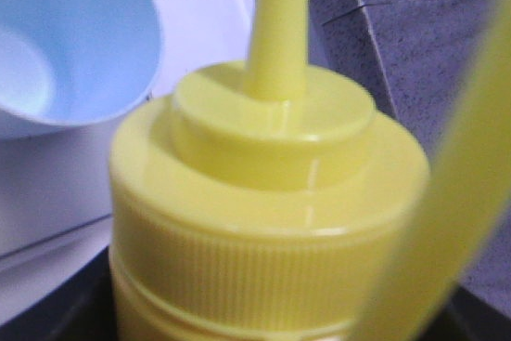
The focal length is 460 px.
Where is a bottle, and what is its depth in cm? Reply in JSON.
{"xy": [267, 189], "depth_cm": 6.9}
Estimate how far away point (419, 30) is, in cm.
38.8
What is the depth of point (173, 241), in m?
0.066
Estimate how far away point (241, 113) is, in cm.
7.2
